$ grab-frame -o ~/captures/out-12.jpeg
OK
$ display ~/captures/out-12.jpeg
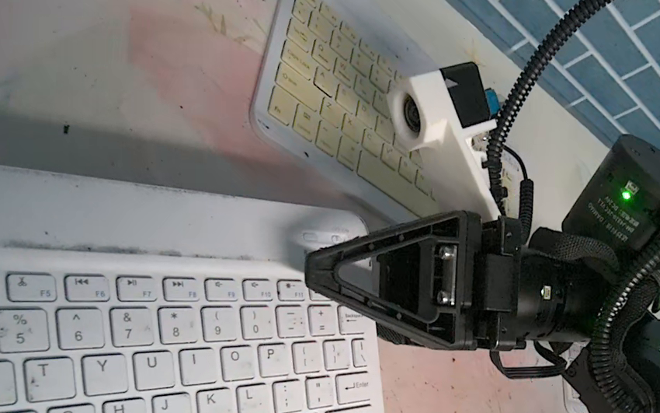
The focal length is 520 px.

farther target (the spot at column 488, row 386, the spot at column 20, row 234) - The spot at column 488, row 386
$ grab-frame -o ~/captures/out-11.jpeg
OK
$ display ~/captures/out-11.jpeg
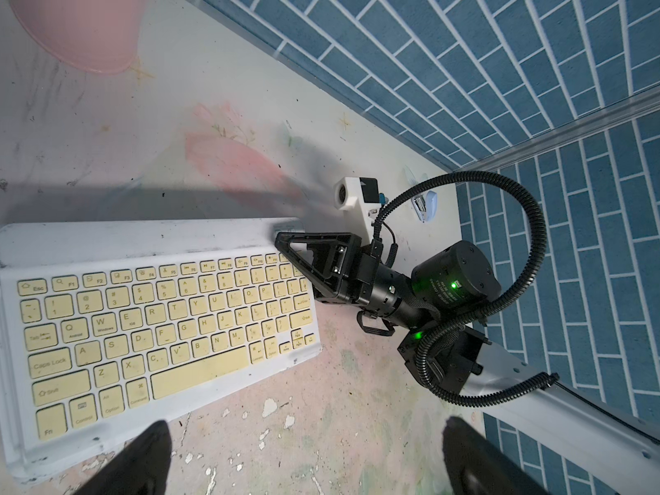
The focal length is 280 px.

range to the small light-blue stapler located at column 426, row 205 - 62 cm
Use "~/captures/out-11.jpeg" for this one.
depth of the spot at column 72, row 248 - 18 cm
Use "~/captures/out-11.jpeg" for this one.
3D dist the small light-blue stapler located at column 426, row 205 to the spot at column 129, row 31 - 55 cm
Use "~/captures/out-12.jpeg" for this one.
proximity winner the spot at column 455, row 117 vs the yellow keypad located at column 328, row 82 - The spot at column 455, row 117
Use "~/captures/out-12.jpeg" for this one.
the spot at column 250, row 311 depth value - 24 cm
